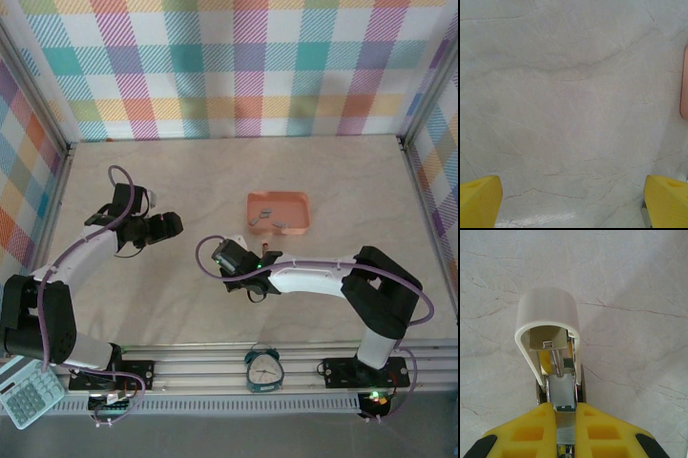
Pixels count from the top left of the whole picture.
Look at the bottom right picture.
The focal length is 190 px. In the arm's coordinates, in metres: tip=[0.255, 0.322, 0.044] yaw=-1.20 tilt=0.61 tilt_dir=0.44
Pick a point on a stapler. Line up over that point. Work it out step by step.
Stapler: at (549, 310)
Where the gripper would land: (563, 415)
Error right in the image ≈ -0.002 m
Error up in the image ≈ 0.041 m
Image right, in the arm's axes = (cos(yaw), sin(yaw)) = (cos(-1.20), sin(-1.20)) = (0.362, -0.932)
Image up, in the arm's axes = (-sin(yaw), cos(yaw)) = (0.932, 0.362)
Move = error right × image right + error up × image up = -0.002 × (0.362, -0.932) + 0.041 × (0.932, 0.362) = (0.037, 0.017) m
Goal = tip + move = (0.255, 0.322) + (0.037, 0.017) = (0.292, 0.339) m
Distance to move = √(0.037² + 0.017²) = 0.041 m
Lined up to begin with (within 0.02 m)? 0.041 ≥ 0.02, so no
